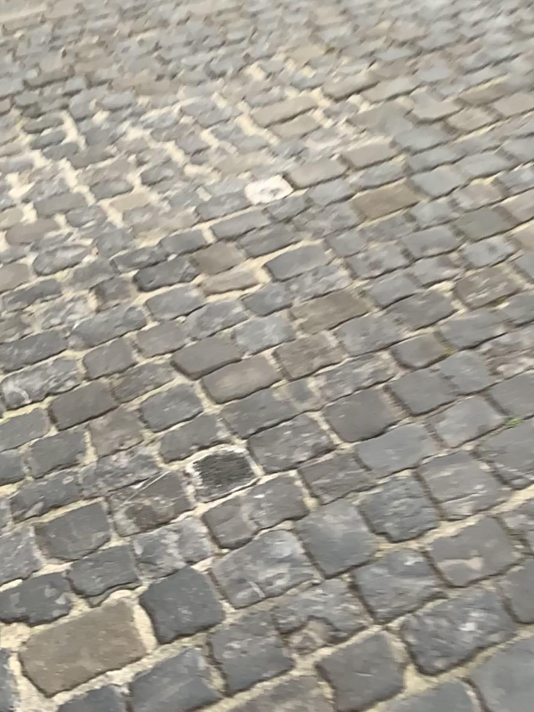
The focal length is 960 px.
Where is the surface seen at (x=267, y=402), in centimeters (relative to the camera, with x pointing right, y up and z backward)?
(0, -10, -208)

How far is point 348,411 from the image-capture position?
2019 mm

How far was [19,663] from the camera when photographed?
1.64 metres

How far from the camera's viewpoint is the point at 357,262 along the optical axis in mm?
2440

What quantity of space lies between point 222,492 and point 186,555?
17 cm

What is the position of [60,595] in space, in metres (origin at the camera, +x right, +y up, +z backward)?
(-0.37, -0.43, -1.75)

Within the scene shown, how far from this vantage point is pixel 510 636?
60.3 inches

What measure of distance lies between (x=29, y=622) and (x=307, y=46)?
2678mm

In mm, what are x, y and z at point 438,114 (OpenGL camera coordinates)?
(551, 777, -3055)

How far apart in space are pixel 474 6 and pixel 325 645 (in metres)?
3.01

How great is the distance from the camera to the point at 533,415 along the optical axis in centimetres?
191

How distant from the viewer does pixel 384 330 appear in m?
2.21

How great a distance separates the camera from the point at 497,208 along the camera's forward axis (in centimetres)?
253

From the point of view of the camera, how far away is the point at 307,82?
135 inches

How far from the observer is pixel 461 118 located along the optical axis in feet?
9.85
